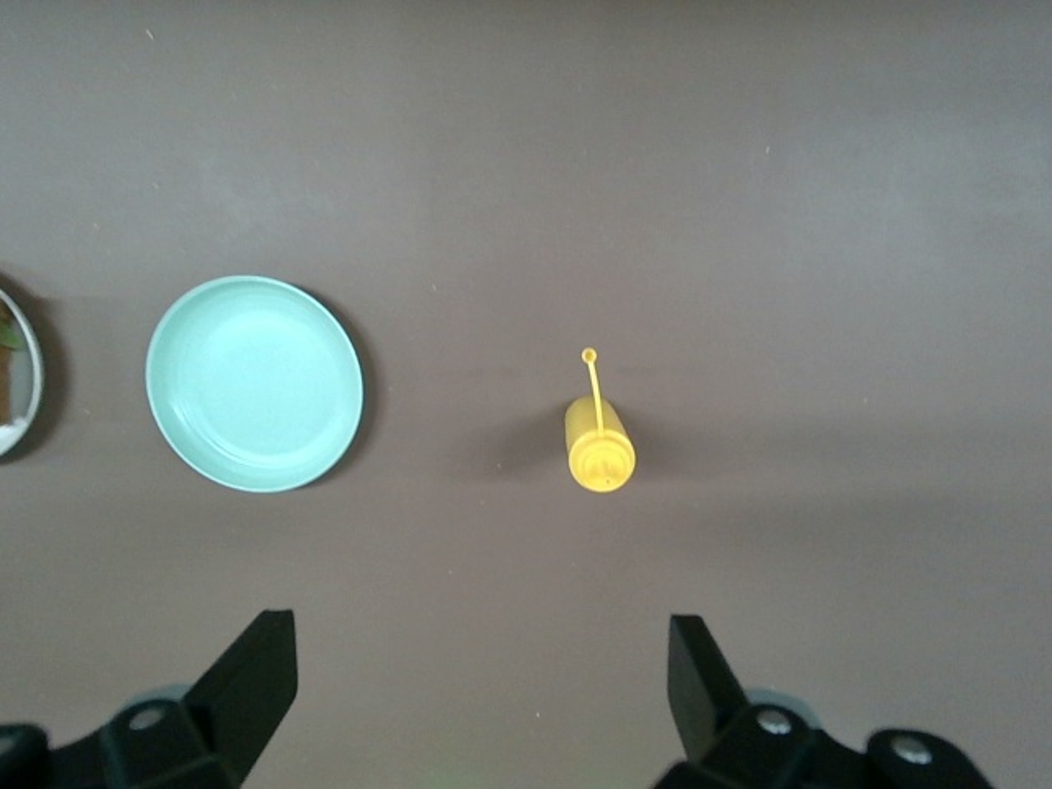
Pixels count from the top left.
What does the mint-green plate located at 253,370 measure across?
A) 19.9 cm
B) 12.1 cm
A
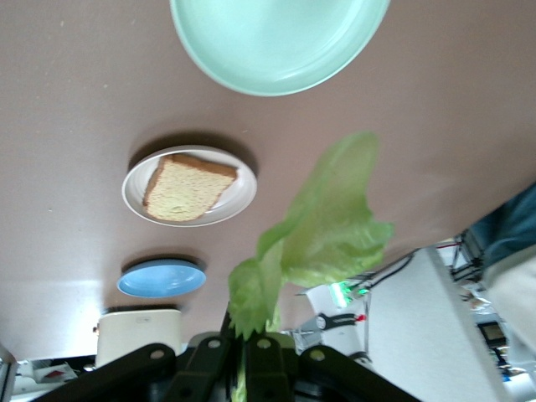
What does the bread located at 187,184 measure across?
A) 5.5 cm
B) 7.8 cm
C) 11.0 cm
C
